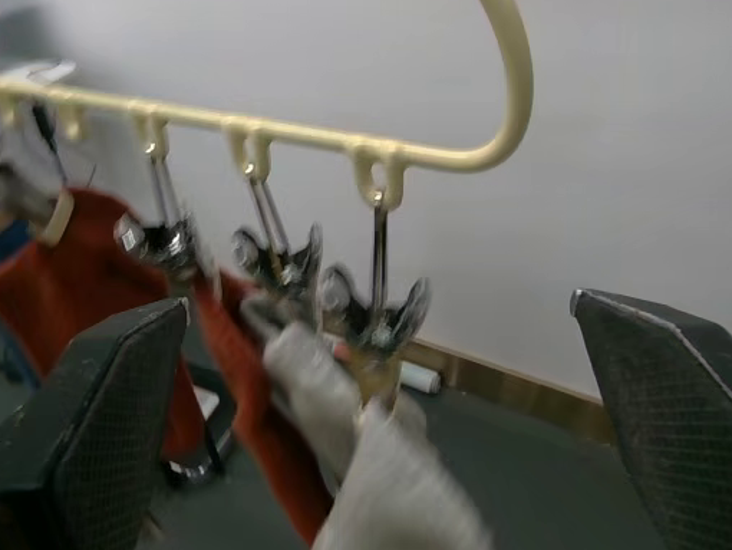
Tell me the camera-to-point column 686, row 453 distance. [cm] 7.6 centimetres
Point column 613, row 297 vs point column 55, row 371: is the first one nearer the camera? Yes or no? No
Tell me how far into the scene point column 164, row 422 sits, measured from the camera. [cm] 9.1 centimetres
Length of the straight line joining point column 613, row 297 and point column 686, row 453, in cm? 3.1 centimetres
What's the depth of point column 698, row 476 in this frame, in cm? 7.4 centimetres
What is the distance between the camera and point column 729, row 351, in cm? 7.8 centimetres
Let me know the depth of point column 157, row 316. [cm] 9.1 centimetres
